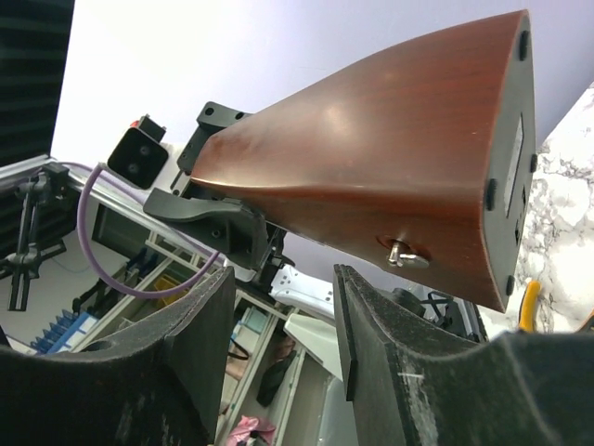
Which has the larger distance to the camera, pixel (93, 143) or pixel (231, 377)?
Answer:
pixel (231, 377)
Which is the more distant of pixel (302, 220) and pixel (131, 243)?
Answer:
pixel (131, 243)
Taking 1.2 meters as the threshold, is pixel (303, 21) beyond it from the camera?
Answer:
no
Please report the distance between the lens and pixel (133, 349). Use m.
Answer:
0.067 meters
Checking: how far is pixel (93, 143) from pixel (231, 377) (m)?
Answer:
1.877 meters
i need the depth for pixel (261, 289)
Use m.
Answer:
0.647 meters
